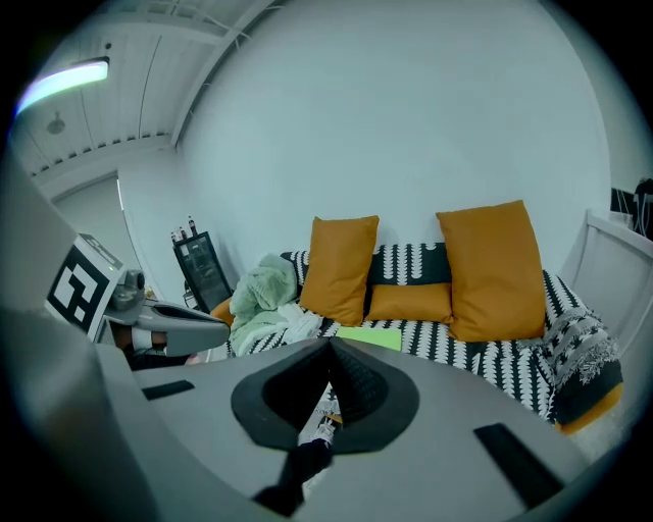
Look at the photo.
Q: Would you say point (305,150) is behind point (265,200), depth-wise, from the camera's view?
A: No
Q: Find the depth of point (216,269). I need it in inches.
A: About 57.3 in
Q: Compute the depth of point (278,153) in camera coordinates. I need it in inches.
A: About 34.1 in
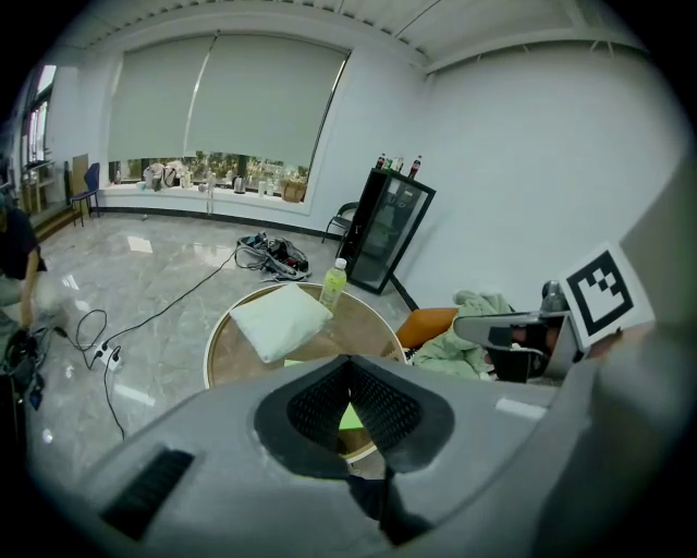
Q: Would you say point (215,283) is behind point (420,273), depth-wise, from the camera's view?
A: No
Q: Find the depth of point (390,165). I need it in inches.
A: About 47.6 in
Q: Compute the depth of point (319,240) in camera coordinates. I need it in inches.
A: About 87.0 in
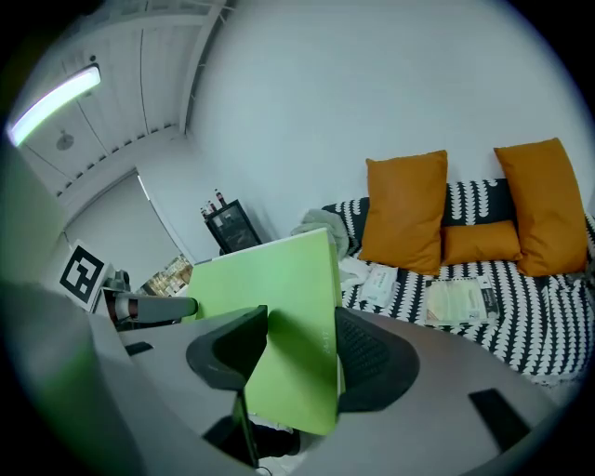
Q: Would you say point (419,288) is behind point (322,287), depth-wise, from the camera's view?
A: Yes
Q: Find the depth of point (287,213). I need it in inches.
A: About 55.0 in
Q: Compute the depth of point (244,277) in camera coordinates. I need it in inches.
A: About 5.1 in
